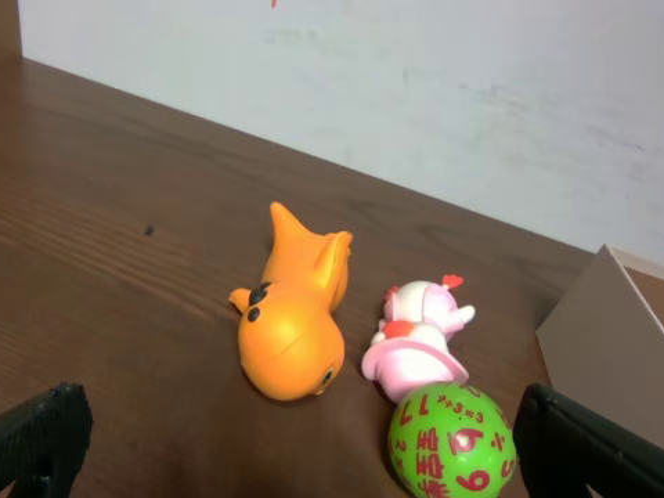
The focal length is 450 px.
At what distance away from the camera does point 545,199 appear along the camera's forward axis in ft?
1.94

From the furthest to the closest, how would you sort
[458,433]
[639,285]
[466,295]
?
[466,295] > [639,285] > [458,433]

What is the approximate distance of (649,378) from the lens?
0.27 m

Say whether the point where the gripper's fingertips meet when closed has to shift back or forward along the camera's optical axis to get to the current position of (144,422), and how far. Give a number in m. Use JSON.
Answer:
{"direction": "forward", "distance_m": 0.149}

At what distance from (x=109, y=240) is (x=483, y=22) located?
0.44 metres

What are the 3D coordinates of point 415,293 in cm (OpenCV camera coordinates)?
(6.2, 3.4, 34.3)

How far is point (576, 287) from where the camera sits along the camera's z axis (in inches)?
15.33

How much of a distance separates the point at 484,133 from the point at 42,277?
1.612 ft

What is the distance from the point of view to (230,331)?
0.32 m

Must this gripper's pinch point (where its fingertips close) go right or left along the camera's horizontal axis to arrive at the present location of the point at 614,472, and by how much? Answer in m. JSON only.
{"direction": "right", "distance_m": 0.051}

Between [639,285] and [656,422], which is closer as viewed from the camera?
[656,422]

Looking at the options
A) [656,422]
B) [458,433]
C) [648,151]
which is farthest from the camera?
[648,151]

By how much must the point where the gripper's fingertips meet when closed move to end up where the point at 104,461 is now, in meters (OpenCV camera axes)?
(-0.108, 0.075, 0.126)

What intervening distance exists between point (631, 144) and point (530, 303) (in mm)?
233

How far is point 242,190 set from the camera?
490mm

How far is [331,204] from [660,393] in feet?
1.13

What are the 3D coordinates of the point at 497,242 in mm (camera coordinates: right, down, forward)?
(199, -8, 563)

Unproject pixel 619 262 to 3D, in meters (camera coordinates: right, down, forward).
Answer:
(0.210, 0.010, 0.346)

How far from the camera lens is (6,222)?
0.34 m

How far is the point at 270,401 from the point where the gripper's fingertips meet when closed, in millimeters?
199

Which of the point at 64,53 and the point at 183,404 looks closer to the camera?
the point at 183,404

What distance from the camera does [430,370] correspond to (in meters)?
0.29

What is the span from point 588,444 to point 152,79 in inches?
26.62

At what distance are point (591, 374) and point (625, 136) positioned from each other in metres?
0.33

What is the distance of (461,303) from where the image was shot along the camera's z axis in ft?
1.42

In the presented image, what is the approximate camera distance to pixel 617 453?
6.9 centimetres

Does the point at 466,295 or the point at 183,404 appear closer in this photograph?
the point at 183,404
